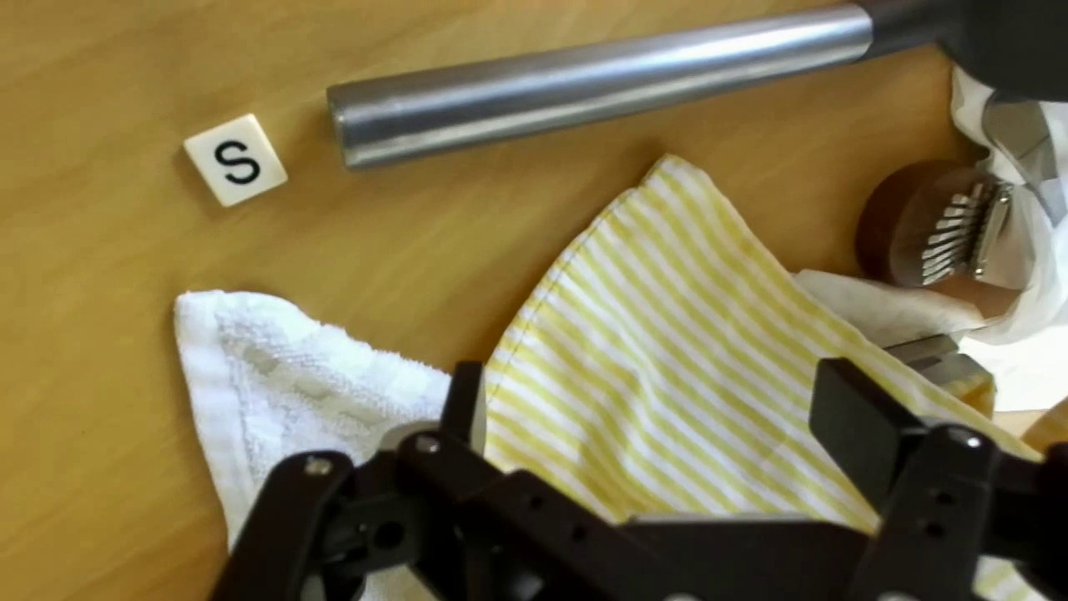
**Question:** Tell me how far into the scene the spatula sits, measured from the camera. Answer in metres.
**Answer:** 0.162

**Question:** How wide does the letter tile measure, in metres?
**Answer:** 0.019

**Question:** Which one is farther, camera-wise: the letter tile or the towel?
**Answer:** towel

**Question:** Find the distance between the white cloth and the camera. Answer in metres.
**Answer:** 0.182

